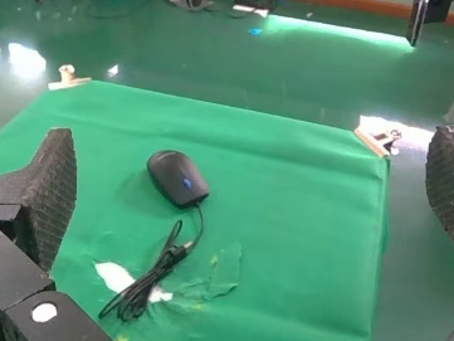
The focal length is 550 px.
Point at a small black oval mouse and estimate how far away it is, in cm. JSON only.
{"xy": [177, 178], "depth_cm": 74.4}
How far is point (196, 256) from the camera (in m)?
0.66
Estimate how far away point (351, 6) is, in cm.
326.9
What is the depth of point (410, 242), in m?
1.75
